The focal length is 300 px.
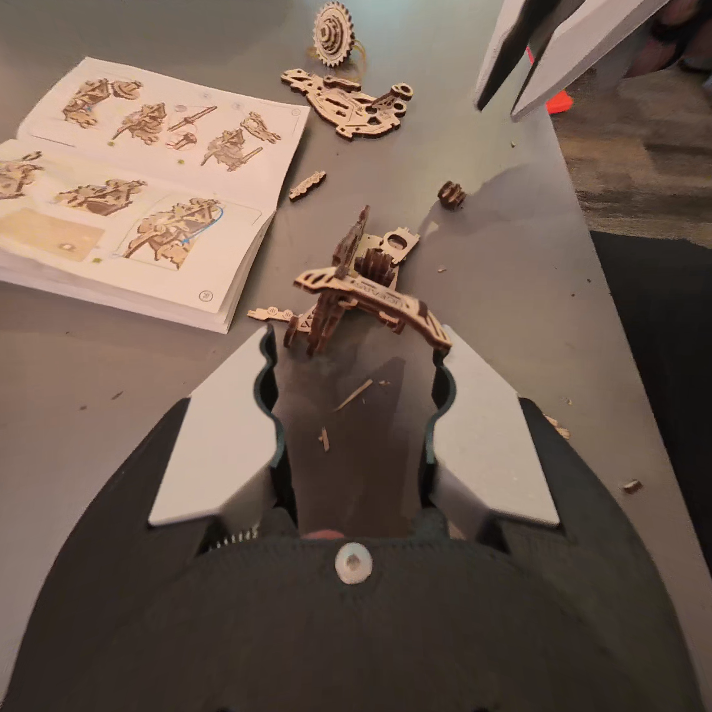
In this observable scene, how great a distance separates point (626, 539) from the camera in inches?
2.21

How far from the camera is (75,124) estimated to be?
0.190 m

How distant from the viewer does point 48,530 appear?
12.8cm

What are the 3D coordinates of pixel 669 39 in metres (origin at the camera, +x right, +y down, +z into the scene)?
(0.162, -0.163, 0.154)

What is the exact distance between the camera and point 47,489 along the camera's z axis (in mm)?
132

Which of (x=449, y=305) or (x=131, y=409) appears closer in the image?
(x=131, y=409)

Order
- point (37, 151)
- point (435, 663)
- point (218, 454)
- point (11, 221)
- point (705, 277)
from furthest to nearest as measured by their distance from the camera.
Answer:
point (705, 277)
point (37, 151)
point (11, 221)
point (218, 454)
point (435, 663)

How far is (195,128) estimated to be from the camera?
0.653 ft

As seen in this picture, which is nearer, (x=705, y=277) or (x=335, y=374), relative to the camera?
(x=335, y=374)

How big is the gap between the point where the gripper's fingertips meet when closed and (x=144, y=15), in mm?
316

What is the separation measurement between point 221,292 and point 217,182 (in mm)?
88

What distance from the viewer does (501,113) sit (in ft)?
0.812

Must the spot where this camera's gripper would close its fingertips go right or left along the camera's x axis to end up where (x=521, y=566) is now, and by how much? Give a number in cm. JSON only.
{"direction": "right", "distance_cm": 2.7}

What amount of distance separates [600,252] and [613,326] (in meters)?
0.103

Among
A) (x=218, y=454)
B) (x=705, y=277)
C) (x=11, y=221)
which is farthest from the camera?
(x=705, y=277)

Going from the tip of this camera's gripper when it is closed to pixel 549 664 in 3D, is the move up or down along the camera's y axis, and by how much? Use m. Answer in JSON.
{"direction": "down", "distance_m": 0.056}

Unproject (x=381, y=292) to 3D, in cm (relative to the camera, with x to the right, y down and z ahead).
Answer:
(0.9, -2.3, 11.0)

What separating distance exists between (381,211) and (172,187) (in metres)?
0.132

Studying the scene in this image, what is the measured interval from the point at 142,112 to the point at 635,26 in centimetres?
26.6

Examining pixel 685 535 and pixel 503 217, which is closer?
pixel 685 535

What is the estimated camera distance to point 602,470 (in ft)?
0.534

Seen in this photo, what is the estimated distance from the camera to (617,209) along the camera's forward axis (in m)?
1.221

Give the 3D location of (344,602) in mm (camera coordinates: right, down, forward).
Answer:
(-2, 37, 45)

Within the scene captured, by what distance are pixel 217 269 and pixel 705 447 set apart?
303mm

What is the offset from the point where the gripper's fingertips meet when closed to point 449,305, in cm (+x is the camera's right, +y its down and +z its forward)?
(5.8, -1.6, 3.3)

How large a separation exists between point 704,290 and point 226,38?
42.7 cm

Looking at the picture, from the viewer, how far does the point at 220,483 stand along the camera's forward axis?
0.216 feet
